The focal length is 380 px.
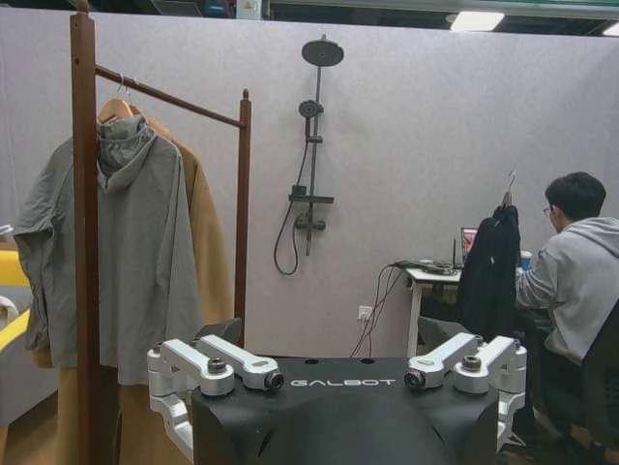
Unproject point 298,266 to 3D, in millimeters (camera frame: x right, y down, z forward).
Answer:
(-85, 189, 2485)

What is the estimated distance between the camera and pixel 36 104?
7.881 ft

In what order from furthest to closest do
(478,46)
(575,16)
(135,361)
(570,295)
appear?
(575,16) > (478,46) > (570,295) > (135,361)

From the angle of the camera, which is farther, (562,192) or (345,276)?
(345,276)

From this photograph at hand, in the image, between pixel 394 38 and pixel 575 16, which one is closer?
pixel 394 38

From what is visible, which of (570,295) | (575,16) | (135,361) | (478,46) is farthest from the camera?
(575,16)

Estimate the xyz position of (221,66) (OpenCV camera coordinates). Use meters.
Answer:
(-0.557, -1.066, 2.362)

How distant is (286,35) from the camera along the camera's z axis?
91.87 inches

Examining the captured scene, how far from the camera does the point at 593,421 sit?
127.1 centimetres

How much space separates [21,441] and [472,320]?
6.534 feet

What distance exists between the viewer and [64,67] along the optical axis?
2374 millimetres

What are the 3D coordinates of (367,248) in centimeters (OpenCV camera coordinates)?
(35.8, 6.9, 246.3)

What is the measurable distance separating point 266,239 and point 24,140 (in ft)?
5.517

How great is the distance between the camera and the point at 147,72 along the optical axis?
2375 millimetres

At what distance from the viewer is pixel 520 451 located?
1747 mm

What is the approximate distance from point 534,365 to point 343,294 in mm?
1232

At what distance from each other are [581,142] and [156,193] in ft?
8.389

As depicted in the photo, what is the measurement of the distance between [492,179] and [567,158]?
0.480 meters

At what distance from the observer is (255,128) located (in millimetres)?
2398

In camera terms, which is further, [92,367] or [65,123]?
[65,123]

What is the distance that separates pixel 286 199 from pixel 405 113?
35.94 inches

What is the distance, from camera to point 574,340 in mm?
1409

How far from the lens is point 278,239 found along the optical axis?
246.9 centimetres
